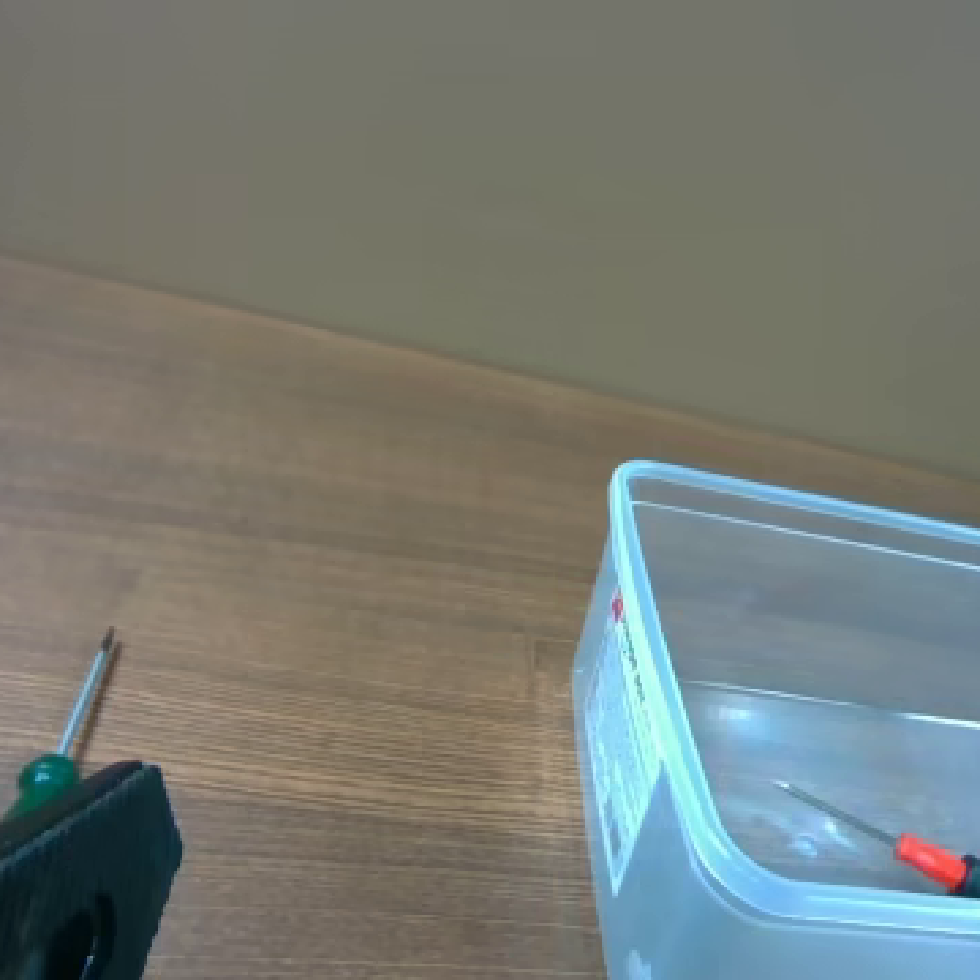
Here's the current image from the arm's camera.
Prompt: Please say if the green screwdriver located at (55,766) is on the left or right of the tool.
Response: It's left for the green screwdriver located at (55,766).

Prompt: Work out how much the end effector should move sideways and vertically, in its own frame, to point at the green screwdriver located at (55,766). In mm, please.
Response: It's 159 mm to the left and 113 mm down in the gripper's frame.

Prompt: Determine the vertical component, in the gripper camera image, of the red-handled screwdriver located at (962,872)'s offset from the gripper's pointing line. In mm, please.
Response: 201 mm down relative to the gripper axis.

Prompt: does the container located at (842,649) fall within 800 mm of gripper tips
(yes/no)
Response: Yes.

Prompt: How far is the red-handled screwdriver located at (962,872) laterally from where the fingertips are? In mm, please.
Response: It comes to 137 mm to the right.

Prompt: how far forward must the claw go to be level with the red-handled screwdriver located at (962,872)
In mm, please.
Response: 163 mm.

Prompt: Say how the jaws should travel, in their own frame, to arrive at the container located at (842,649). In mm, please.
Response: The hand-frame displacement from the fingertips to the container located at (842,649) is 107 mm to the right, 161 mm down and 249 mm forward.

